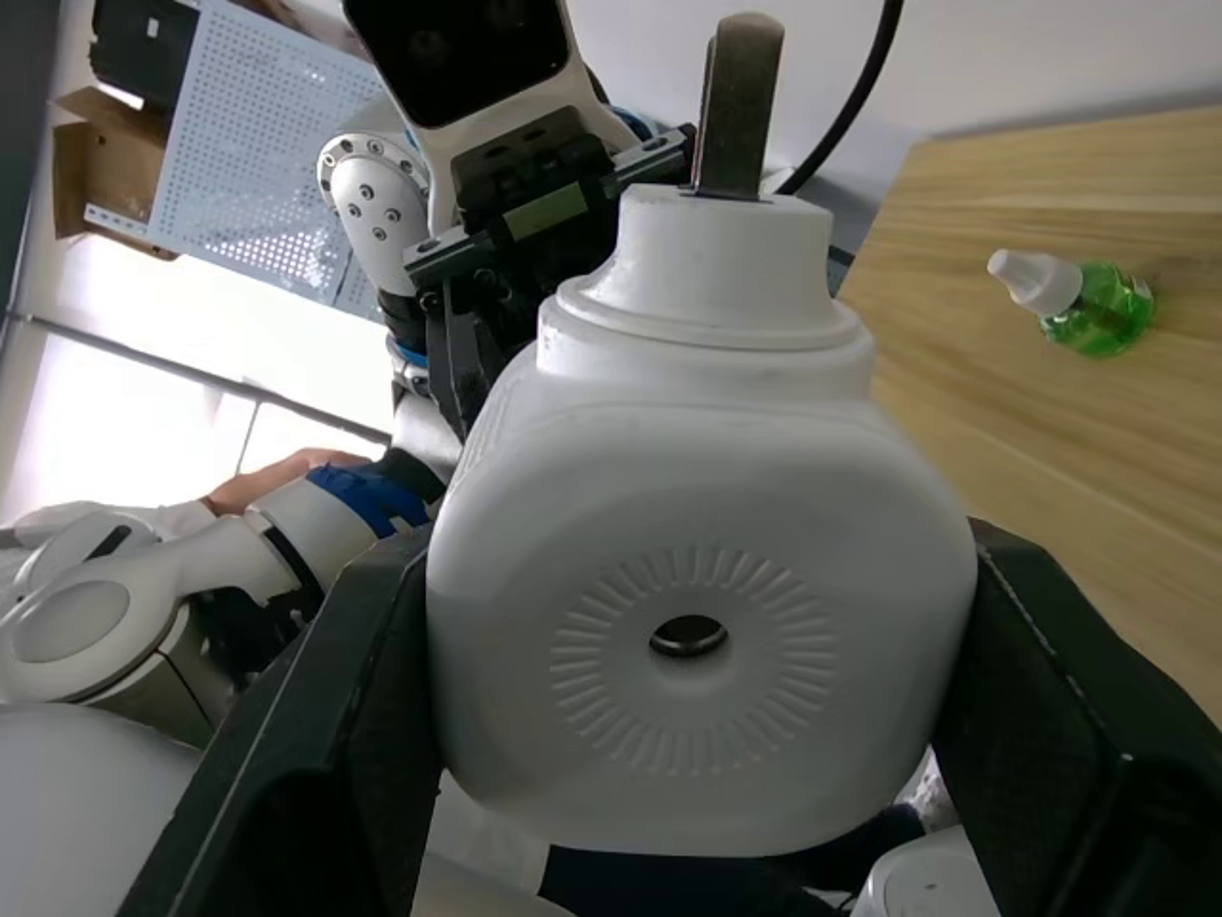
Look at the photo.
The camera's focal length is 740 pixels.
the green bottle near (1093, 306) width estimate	1.7 inches
